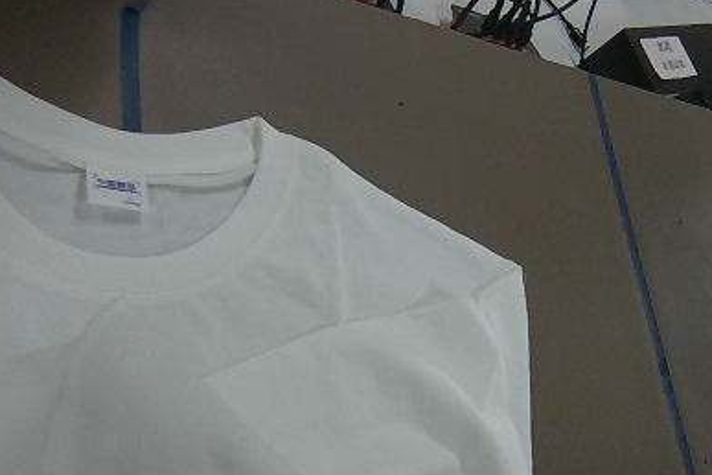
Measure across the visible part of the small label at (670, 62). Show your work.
Actual span ≈ 5.0 cm
Edge pixels: (658, 37), (678, 78)
Span in pixels = √((678 − 658)² + (78 − 37)²) = 46 px
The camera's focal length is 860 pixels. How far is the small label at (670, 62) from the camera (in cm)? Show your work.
Distance = focal length × actual span / span in pixels = 860 × 5.0 / 46 = 93.5 cm
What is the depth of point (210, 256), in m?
0.458
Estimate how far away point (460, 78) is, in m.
0.638
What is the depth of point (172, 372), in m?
0.409
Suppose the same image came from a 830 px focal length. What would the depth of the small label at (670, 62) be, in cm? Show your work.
Distance = focal length × actual span / span in pixels = 830 × 5.0 / 46 = 90.2 cm
